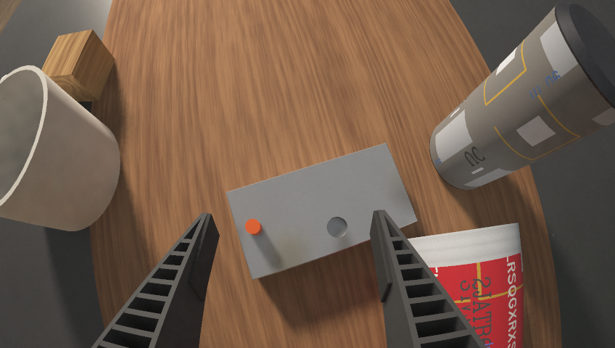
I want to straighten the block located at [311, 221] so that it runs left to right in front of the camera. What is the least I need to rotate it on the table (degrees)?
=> 19
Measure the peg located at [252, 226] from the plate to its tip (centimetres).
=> 1
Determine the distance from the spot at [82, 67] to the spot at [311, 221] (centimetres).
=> 20
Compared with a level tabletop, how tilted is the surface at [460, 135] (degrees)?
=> 90
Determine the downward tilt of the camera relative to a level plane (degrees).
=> 74
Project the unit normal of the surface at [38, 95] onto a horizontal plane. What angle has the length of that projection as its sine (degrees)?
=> 90
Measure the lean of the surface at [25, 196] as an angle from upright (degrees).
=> 0
